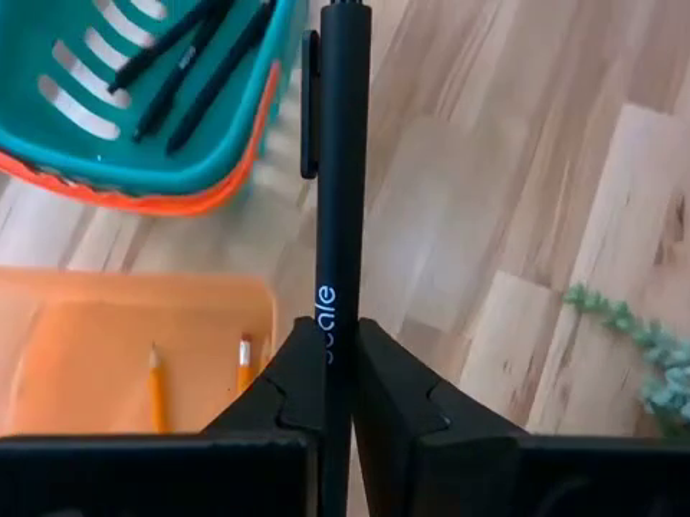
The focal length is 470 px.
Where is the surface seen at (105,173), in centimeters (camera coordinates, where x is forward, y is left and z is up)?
(22.3, 12.0, 4.3)

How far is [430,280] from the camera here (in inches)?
11.96

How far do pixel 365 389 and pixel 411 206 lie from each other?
24.6 cm

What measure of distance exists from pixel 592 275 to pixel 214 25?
31.4 cm

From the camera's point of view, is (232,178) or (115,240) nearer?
(232,178)

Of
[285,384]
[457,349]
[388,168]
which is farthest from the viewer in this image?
[388,168]

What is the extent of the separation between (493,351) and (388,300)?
0.231 feet

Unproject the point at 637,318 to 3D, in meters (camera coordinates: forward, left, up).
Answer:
(0.299, -0.177, -0.037)

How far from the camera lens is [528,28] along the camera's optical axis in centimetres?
34.7

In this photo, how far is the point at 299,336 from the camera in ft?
0.306

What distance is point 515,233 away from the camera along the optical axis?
0.311 meters

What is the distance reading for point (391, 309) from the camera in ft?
0.981

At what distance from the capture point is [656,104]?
1.092 ft

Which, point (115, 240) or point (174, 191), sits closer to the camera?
point (174, 191)

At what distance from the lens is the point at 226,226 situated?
31.0 centimetres

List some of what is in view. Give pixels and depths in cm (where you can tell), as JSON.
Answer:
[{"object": "black pen", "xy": [335, 173], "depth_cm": 9.2}, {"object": "clip", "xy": [306, 99]}, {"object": "orange tray", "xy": [53, 359], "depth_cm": 28.6}]

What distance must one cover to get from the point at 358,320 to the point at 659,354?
0.268 metres

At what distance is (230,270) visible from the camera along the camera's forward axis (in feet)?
0.994
